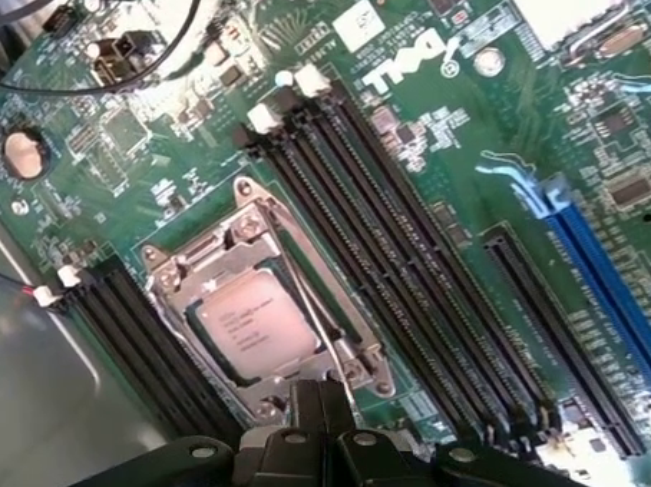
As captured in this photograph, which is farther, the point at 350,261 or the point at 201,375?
the point at 201,375

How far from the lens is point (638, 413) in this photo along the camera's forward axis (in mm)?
201

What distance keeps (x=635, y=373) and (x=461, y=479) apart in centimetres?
12.5

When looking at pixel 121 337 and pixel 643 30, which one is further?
pixel 121 337

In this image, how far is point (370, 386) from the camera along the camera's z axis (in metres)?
0.226

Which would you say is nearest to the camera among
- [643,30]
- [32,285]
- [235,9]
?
[643,30]

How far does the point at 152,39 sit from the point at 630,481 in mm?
236

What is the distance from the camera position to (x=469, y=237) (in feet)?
0.642

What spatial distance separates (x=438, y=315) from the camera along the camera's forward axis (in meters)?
0.206

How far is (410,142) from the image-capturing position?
0.190 metres

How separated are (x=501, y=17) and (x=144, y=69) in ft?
0.381

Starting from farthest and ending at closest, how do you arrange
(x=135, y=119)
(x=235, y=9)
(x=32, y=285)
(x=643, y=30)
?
(x=32, y=285) > (x=135, y=119) > (x=235, y=9) > (x=643, y=30)

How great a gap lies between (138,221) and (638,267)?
0.184m

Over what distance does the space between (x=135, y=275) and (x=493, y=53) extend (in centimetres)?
16.7

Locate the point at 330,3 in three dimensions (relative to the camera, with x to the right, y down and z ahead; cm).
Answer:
(0.1, -7.7, 18.1)

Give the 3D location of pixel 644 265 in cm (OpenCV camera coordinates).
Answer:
(9.9, 0.7, 18.4)

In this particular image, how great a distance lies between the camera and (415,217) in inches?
7.64

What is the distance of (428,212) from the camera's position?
0.645 feet

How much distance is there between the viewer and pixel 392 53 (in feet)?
0.595

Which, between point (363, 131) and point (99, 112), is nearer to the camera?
point (363, 131)

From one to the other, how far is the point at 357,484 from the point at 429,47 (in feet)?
0.439

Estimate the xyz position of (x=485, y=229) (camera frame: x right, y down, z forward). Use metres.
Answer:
(0.053, -0.005, 0.193)

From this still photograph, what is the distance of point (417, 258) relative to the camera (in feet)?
0.649
